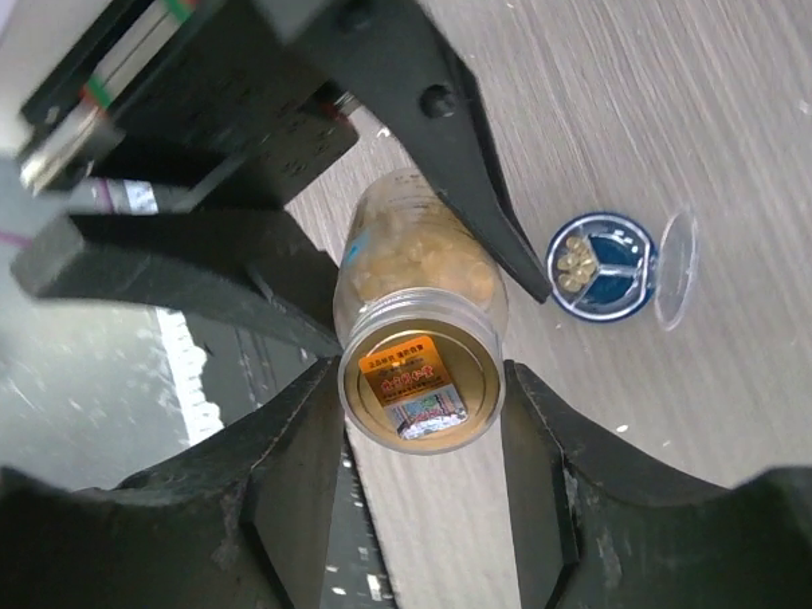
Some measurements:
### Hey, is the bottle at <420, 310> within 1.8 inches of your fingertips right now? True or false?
True.

